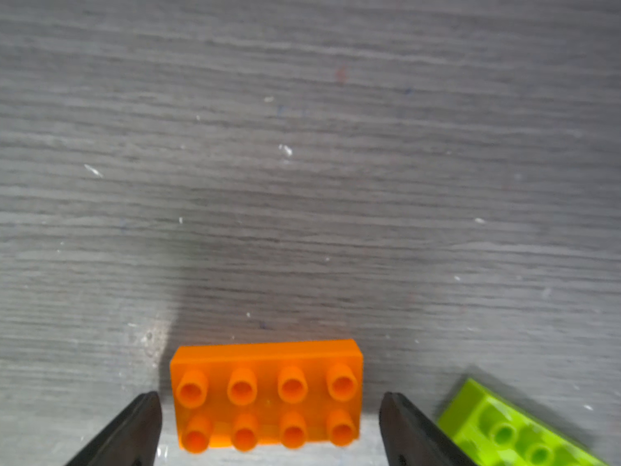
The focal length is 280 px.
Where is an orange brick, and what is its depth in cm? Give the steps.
Position in the image: (266, 400)
Edges: (174, 400), (362, 392)
Size in pixels = √((362 - 174)² + (400 - 392)²) = 188 px
True size ≈ 5.9 cm
Depth = focal length · true size / size in pixels = 280 · 5.9 / 188 = 8.8 cm
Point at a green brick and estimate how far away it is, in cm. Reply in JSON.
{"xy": [528, 445], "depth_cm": 9.3}
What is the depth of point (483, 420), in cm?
9.4
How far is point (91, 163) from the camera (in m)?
0.085
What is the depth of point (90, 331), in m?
0.095
